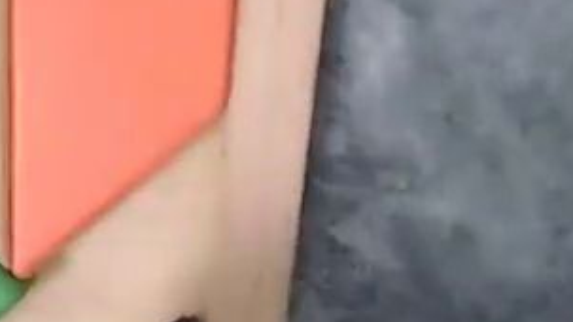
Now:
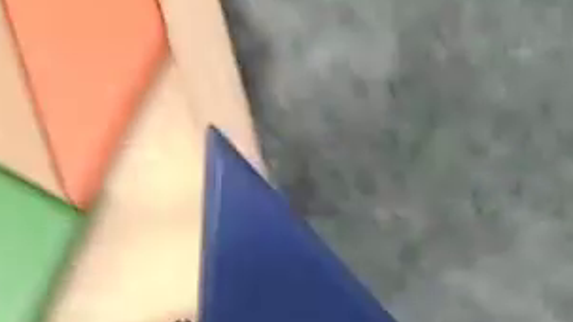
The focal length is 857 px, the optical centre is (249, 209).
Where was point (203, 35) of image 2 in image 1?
[287, 135]
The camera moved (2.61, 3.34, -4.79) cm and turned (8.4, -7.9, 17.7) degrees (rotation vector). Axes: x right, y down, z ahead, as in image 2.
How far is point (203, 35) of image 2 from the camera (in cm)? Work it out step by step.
Same point in image 1: (287, 135)
Lens distortion: small
With the camera's turn undone = (287, 135) rotated by (-8.4, 7.9, -17.7) degrees = (400, 232)
Shift in x = 400 − 203 = 197 px
Pixels from centre = 400 − 249 = 151 px
Depth = (focal length × move right − pixels from centre × move ahead) ÷ shift = (857 × 2.61 − 151 × (-4.79)) ÷ 197 = (2236.77 − (-723.29)) ÷ 197 = 2960.06 ÷ 197 = 15.0 cm
